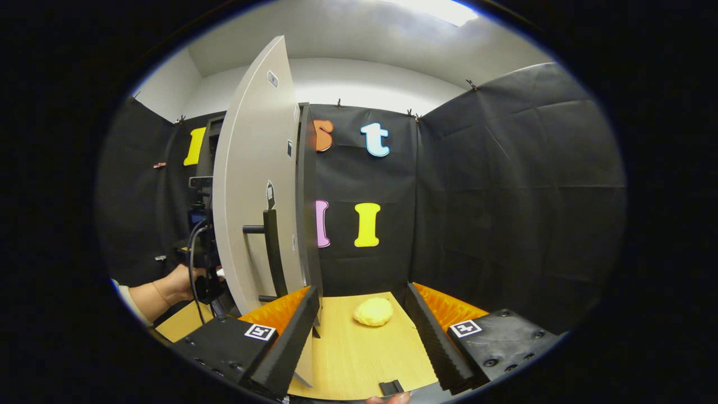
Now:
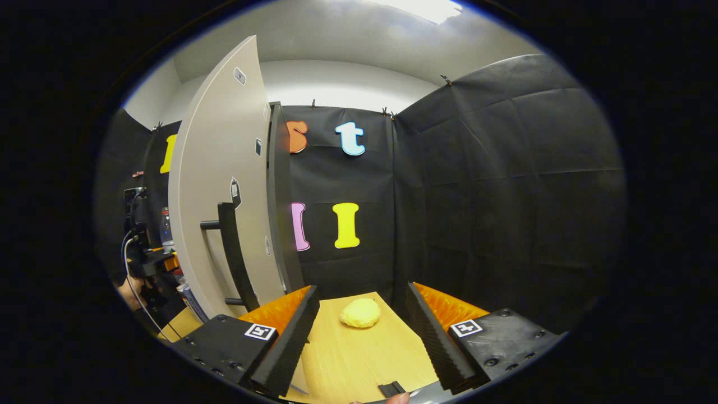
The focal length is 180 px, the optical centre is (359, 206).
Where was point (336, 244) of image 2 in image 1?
[356, 243]
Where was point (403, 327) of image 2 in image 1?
[412, 328]
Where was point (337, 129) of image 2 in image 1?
[363, 129]
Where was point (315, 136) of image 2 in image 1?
[340, 135]
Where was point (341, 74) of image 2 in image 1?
[366, 74]
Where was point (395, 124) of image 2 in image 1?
[420, 127]
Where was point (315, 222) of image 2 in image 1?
[337, 220]
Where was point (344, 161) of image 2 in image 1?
[368, 162]
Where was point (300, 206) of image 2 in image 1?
[324, 204]
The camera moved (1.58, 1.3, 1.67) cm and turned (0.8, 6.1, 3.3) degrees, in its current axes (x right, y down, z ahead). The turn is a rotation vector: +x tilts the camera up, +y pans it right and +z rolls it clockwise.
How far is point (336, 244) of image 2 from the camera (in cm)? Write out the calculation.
Match in image 1: (356, 243)
Lens distortion: too large to triangulate
Depth ≈ 94.7 cm
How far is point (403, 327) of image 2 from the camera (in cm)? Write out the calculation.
Match in image 1: (412, 328)
Lens distortion: too large to triangulate
Depth ≈ 48.1 cm
